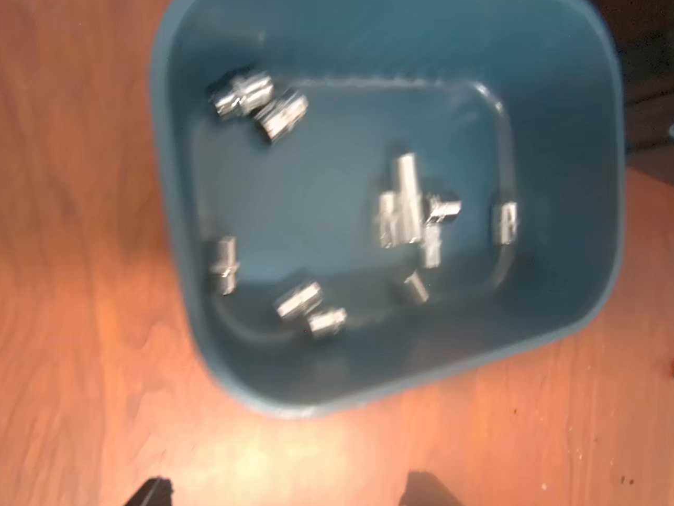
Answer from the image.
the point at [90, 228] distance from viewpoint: 0.162m
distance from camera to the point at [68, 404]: 0.157m
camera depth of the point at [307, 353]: 0.196m
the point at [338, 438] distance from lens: 0.224m
